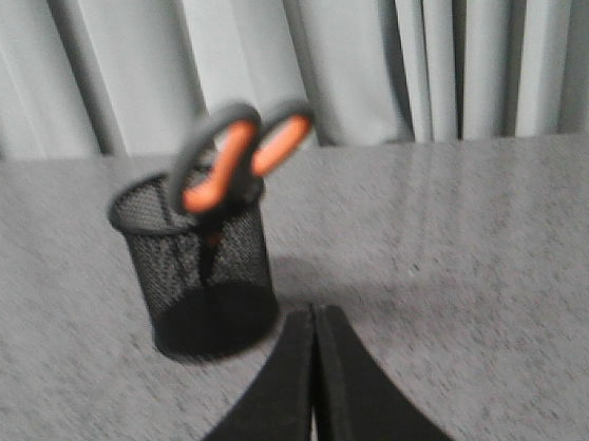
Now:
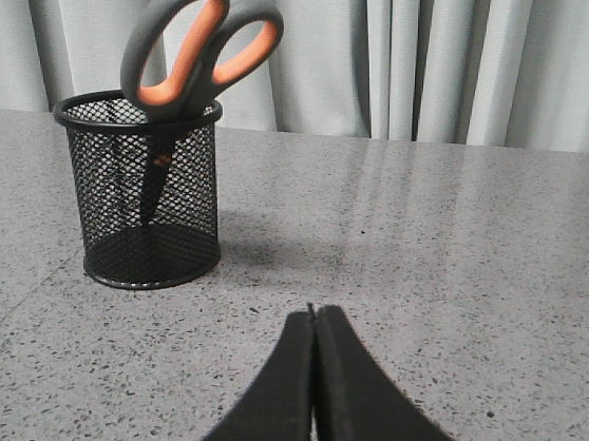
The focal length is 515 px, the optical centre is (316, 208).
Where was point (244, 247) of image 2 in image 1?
[300, 299]
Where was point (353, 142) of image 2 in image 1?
[396, 151]
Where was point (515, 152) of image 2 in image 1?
[570, 140]
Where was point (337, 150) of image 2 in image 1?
[381, 163]
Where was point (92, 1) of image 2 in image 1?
[126, 46]
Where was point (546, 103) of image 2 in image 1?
out of view
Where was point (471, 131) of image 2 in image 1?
[520, 118]
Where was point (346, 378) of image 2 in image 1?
on the gripper
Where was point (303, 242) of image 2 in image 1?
[357, 286]
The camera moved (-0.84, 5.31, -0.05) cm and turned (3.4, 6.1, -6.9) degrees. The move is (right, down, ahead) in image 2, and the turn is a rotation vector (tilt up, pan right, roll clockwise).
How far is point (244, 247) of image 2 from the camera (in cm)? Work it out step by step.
Same point in image 1: (300, 299)
Lens distortion: small
With the camera's turn undone = (300, 299) rotated by (-3.4, -6.1, 6.9) degrees = (231, 326)
Disparity in y = 326 - 247 = 79 px
Pixels from centre = 326 - 208 = 118 px
Depth = (focal length · move down - pixels from centre · move ahead) / disparity = (515 · 5.31 - 118 · (-0.05)) / 79 = (2734.65 - (-5.9)) / 79 = 2740.55 / 79 = 34.7 cm
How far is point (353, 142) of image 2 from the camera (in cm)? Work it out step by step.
Same point in image 1: (396, 151)
Lens distortion: small
With the camera's turn undone = (396, 151) rotated by (-3.4, -6.1, 6.9) degrees = (345, 189)
Disparity in y = 189 - 142 = 47 px
Pixels from centre = 189 - 208 = -19 px
Depth = (focal length · move down - pixels from centre · move ahead) / disparity = (515 · 5.31 - (-19) · (-0.05)) / 47 = (2734.65 - 0.95) / 47 = 2733.7 / 47 = 58.2 cm
